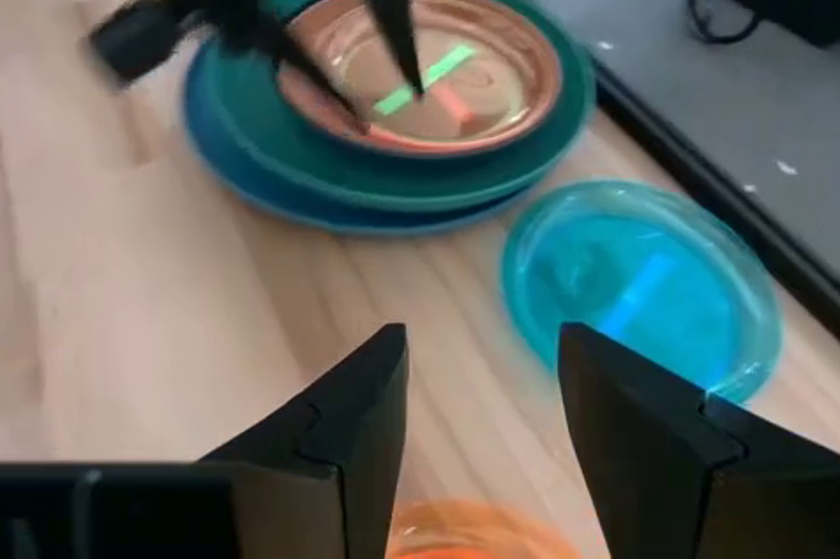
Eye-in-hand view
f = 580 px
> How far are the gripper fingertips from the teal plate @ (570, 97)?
roughly 30.9 cm
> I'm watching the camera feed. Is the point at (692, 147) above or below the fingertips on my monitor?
above
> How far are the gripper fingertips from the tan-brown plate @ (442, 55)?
roughly 34.1 cm
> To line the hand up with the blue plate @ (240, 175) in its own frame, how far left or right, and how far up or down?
12.3 cm left; 2.2 cm down
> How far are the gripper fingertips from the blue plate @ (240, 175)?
roughly 25.9 cm
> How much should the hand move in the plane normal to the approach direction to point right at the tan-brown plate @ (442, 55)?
0.7 cm left; 3.9 cm up
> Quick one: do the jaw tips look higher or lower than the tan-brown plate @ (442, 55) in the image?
lower
